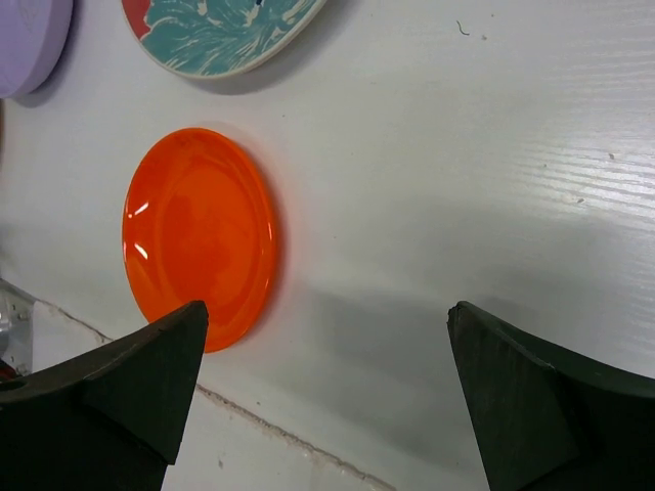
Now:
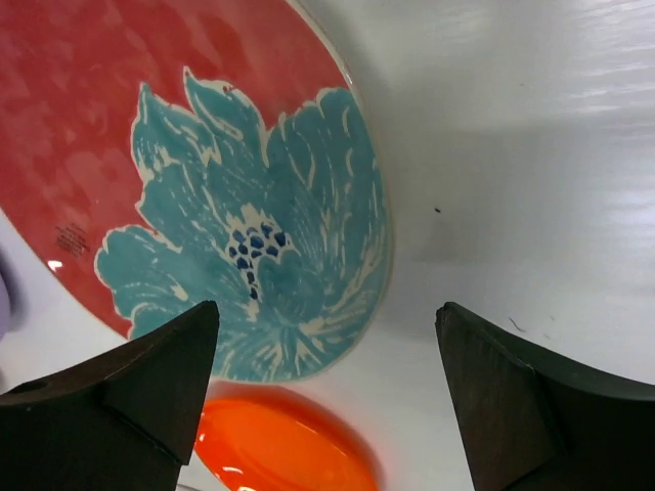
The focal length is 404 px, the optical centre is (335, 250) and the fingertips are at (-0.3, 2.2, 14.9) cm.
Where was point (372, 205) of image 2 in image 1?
out of view
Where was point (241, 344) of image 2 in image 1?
[227, 45]
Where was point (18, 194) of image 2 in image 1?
out of view
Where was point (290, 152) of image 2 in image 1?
out of view
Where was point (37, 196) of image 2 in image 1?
out of view
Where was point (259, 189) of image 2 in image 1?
out of view
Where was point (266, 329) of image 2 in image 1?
[255, 29]
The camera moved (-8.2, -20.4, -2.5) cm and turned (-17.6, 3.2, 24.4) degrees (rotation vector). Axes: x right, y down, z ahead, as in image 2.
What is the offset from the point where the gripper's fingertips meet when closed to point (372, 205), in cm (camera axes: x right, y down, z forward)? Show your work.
Same point in image 1: out of view, so can't triangulate
Estimated depth ≈ 15.2 cm
Right of the camera = (x - centre x) * depth / focal length = (372 - 335) * 15.2 / 404 = 1.4 cm
Down from the camera = (y - centre y) * depth / focal length = (205 - 250) * 15.2 / 404 = -1.7 cm
From the fingertips = (right, down, depth) - fingertips = (1.4, -1.7, 15.2) - (-0.3, 2.2, 14.9) = (1.7, -3.9, 0.3) cm
Between the fingers? no
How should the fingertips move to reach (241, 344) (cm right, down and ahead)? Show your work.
Same point in image 1: (227, 45)
Lens distortion: small
Without the rotation = (227, 45) rotated by (17.6, -3.2, -24.4) degrees = (51, -58)
Disparity in y = -58 - 344 = -402 px
Pixels from centre = -58 - 250 = -308 px
Depth = (focal length * move down - pixels from centre * move ahead) / disparity = (404 * (-20.4) - (-308) * (-2.5)) / (-402) = (-8241.6 - 770) / (-402) = -9011.6 / (-402) = 22.4 cm
Right of the camera = (x - centre x) * depth / focal length = (241 - 335) * 22.4 / 404 = -5.2 cm
Down from the camera = (y - centre y) * depth / focal length = (344 - 250) * 22.4 / 404 = 5.2 cm
From the fingertips = (right, down, depth) - fingertips = (-5.2, 5.2, 22.4) - (-0.3, 2.2, 14.9) = (-4.9, 3.0, 7.5) cm
Between the fingers? no
